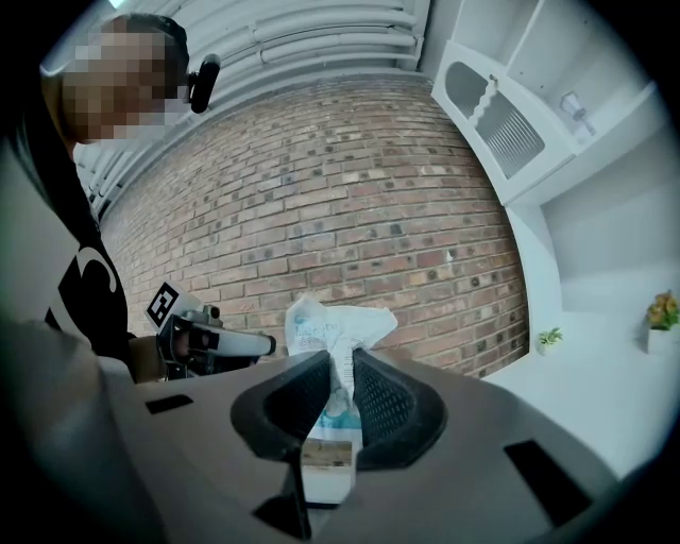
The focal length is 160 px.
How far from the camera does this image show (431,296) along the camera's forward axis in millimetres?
487

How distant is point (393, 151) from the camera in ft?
1.869

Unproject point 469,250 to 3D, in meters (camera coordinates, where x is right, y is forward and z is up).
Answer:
(0.468, 0.496, 0.077)

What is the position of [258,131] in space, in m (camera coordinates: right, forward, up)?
(-0.444, 0.648, 0.756)

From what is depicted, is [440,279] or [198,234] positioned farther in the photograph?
[198,234]

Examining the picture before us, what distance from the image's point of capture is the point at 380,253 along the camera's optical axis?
0.517 meters

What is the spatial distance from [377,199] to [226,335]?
576 mm

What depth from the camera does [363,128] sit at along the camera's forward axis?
598mm

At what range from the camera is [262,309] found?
52.1cm

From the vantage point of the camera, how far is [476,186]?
526 millimetres

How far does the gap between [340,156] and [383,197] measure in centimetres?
25.7

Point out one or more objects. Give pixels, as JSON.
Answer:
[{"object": "wrapper", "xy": [339, 324]}]

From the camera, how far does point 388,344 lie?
0.476 metres

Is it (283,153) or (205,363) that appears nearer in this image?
(205,363)

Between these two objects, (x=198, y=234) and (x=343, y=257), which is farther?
(x=198, y=234)

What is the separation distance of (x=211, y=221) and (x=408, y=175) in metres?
0.853

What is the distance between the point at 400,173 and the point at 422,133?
1.040ft

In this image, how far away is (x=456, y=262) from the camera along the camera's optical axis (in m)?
0.494
